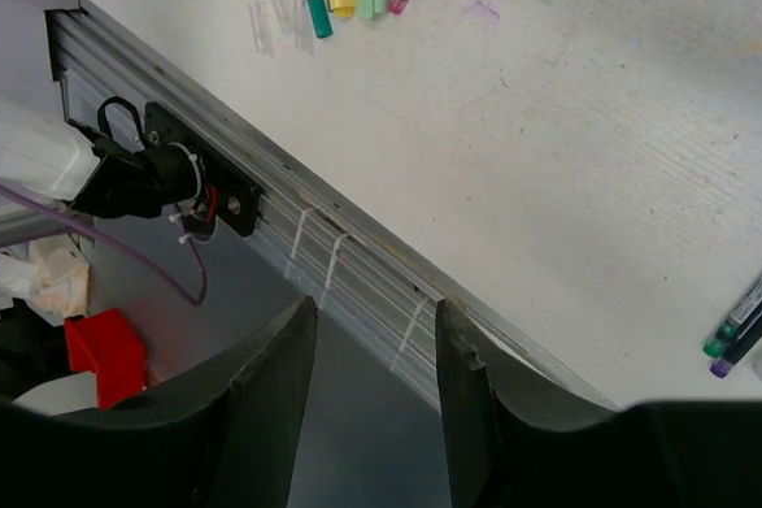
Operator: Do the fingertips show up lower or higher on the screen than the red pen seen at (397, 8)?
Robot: Lower
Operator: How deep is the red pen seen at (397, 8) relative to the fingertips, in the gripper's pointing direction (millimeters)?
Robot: About 277 millimeters
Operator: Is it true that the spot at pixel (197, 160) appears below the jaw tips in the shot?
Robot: No
